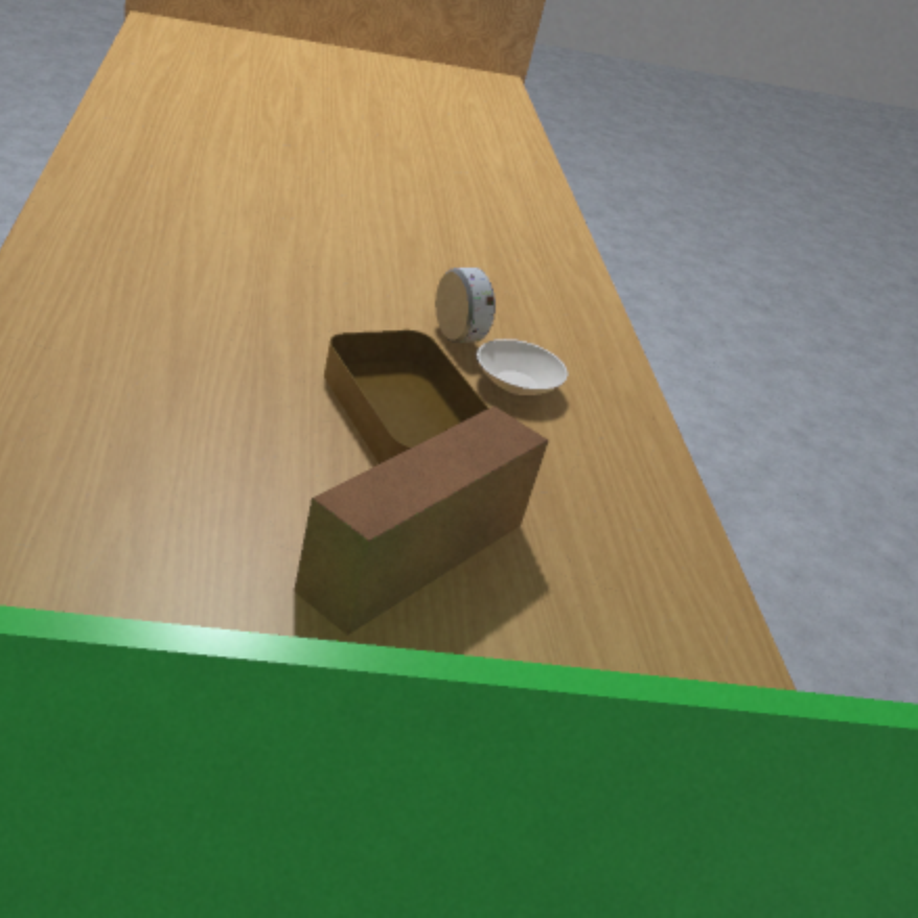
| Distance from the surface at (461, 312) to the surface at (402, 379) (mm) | 115 |
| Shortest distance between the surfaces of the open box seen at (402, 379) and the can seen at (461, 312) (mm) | 58 |
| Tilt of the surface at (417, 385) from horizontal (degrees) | 0 |
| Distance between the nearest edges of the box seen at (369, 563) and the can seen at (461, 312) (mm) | 250 |
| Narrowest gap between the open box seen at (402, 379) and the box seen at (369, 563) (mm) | 21 |
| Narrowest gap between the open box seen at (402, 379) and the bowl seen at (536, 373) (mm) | 43 |
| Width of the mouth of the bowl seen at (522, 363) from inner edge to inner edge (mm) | 96 |
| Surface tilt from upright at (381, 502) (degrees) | 90 |
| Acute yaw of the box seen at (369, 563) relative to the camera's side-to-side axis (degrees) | 51 |
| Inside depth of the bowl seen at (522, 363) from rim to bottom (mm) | 25 |
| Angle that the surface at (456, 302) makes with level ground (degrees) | 89 |
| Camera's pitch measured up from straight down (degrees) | 56 |
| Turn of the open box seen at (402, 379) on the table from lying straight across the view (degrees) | 64 |
